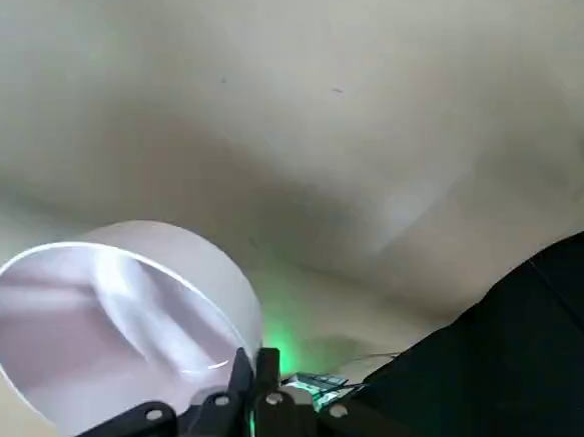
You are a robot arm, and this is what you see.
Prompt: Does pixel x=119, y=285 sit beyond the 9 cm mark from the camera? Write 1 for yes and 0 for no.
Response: 1

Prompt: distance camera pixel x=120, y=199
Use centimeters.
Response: ~38.8 cm.

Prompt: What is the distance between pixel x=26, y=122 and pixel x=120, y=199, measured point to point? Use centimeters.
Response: ~10.6 cm.

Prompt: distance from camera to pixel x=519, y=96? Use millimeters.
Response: ~419 mm.

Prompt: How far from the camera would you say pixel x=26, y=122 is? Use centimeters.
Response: ~31.3 cm.

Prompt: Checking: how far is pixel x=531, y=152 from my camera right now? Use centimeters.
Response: ~48.5 cm.

